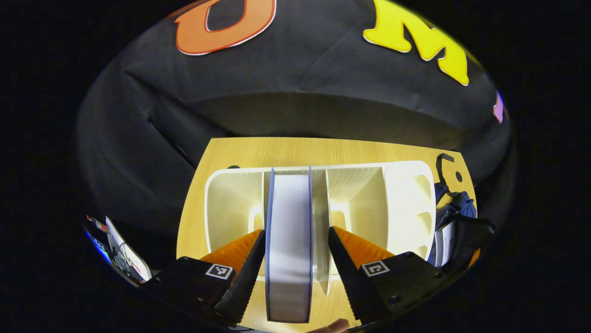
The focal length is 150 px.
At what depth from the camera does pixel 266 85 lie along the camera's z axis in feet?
0.937

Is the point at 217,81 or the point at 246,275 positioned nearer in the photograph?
the point at 246,275

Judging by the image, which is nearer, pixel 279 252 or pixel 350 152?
pixel 279 252

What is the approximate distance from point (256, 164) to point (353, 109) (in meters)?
0.297

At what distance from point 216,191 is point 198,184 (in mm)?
239

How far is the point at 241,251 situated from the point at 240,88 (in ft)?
1.169

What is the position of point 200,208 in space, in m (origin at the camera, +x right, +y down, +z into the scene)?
(-0.251, 0.126, 0.319)

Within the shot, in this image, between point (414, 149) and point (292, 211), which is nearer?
point (292, 211)

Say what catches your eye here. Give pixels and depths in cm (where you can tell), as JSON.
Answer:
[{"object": "white bookshelf", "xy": [230, 203], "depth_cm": 21.8}, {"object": "schoolbag", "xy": [453, 208]}, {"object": "white-paged book", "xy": [289, 241], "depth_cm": 9.6}]

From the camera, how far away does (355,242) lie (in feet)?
0.336

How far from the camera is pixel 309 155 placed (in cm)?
40.4

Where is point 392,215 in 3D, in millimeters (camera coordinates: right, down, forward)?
(130, 74, 158)

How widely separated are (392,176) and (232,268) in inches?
8.19

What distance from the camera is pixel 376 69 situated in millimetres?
217

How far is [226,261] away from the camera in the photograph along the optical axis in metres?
0.075

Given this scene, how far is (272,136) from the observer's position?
44.8 centimetres

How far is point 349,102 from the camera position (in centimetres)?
30.5

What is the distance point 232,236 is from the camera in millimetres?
205
